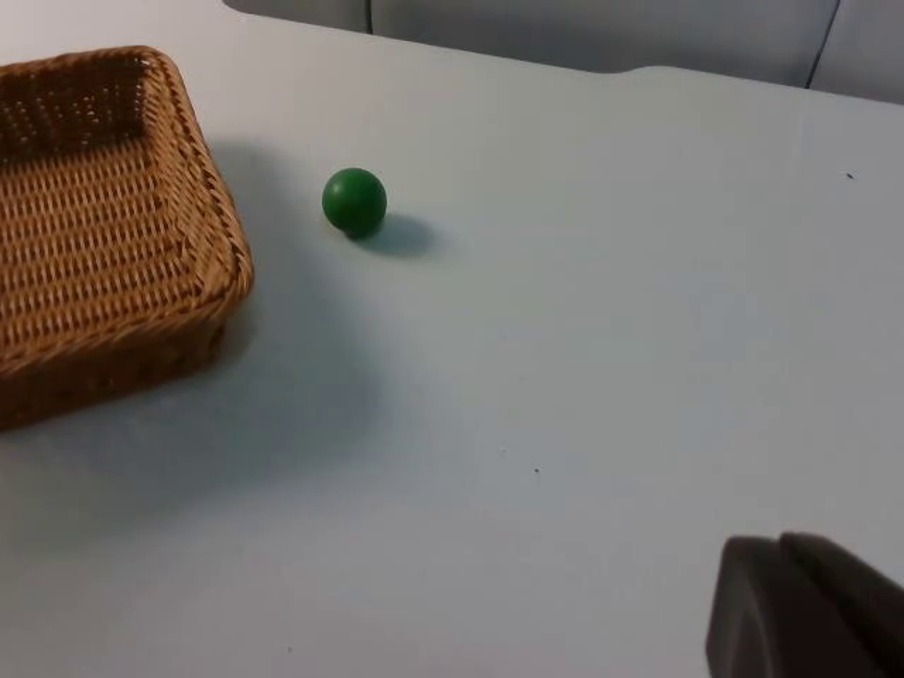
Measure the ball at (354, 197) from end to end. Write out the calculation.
Actual span ~ 4.5 cm
Endpoints: (354, 168), (354, 238)
Span in pixels = 238 - 168 = 70 px
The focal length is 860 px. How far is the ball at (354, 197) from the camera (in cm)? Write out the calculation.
Distance from the camera = focal length * actual span / span in pixels = 860 * 4.5 / 70 = 55.3 cm
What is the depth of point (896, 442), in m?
0.480
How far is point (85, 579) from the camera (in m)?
0.416
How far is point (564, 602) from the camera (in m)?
0.412
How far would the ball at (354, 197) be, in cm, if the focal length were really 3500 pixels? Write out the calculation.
Distance from the camera = focal length * actual span / span in pixels = 3500 * 4.5 / 70 = 225.0 cm
